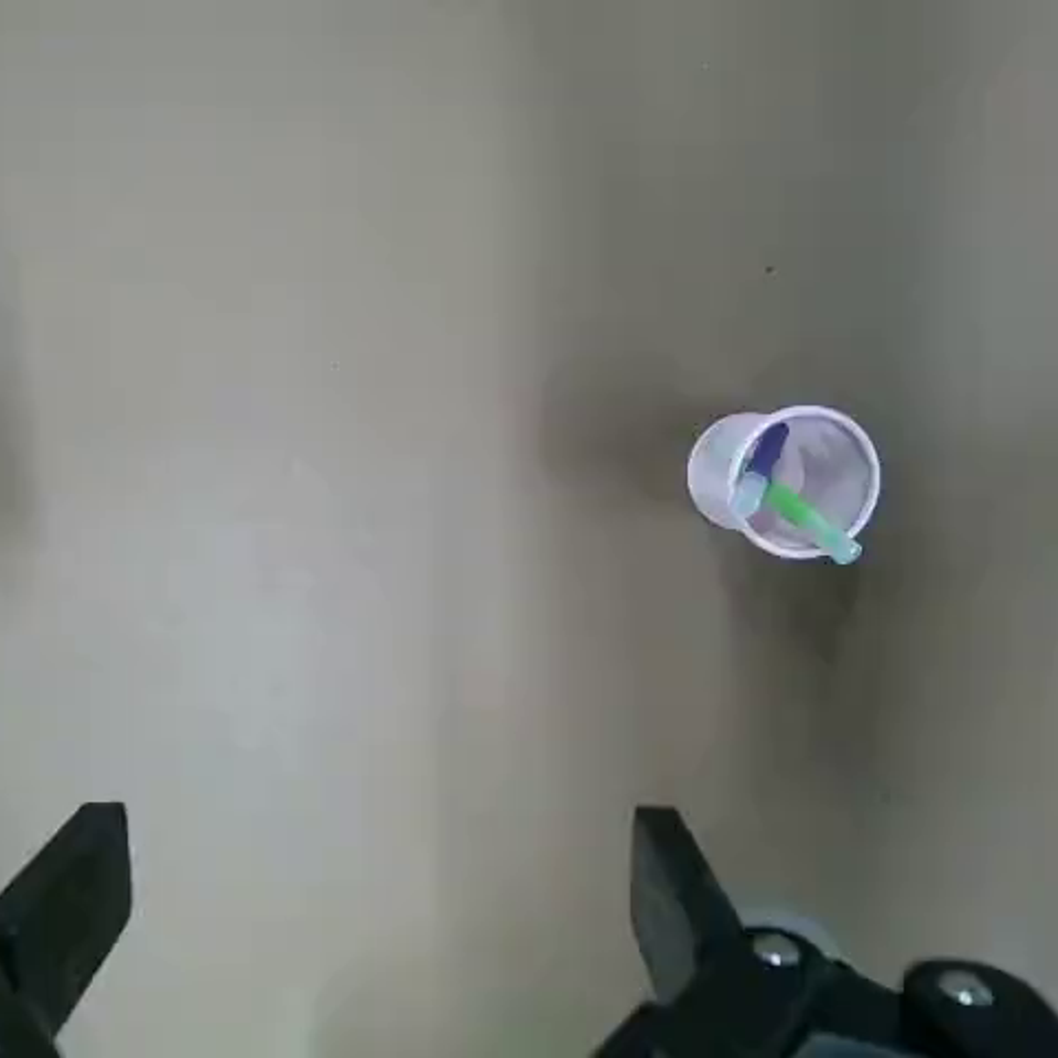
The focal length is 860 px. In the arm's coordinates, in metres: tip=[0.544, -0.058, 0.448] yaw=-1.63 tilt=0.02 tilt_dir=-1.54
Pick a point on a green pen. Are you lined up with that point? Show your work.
Green pen: pixel (803, 514)
Spot straight below the gripper: (418, 533)
Error right in the picture ~ 0.229 m
Error up in the picture ~ 0.022 m
Picture right, in the arm's axes = (cos(yaw), sin(yaw)) = (cos(-1.63), sin(-1.63)) = (-0.059, -0.998)
Picture up, in the arm's axes = (-sin(yaw), cos(yaw)) = (0.998, -0.059)
Move = error right * picture right + error up * picture up = 0.229 * (-0.059, -0.998) + 0.022 * (0.998, -0.059) = (0.008, -0.230) m
Target = tip + move = (0.544, -0.058) + (0.008, -0.230) = (0.552, -0.288) m
Length of the move = sqrt(0.008**2 + (-0.230)**2) = 0.230 m
Lined up (within 0.02 m)? 0.230 >= 0.02, so no
